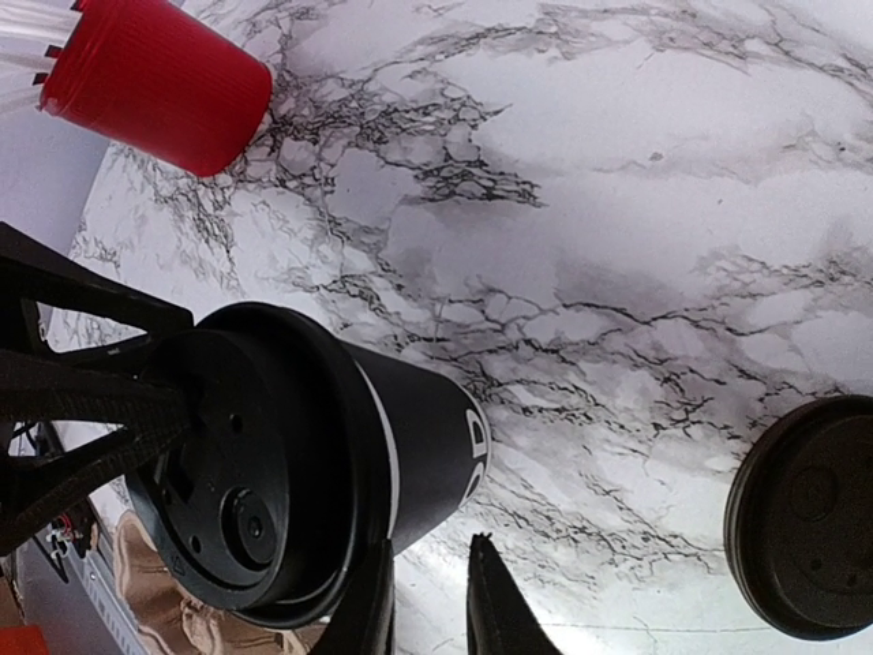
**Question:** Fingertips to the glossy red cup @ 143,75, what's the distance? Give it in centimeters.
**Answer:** ~30.0 cm

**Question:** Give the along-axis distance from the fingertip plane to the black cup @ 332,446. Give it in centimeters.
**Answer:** ~1.4 cm

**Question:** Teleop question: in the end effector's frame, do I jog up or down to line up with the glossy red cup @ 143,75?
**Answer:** up

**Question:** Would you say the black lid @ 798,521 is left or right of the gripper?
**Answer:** right

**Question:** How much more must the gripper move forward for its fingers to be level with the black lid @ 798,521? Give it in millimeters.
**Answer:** ~8 mm

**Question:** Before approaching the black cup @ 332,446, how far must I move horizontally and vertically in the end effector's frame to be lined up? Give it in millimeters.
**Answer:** left: 21 mm and up: 21 mm

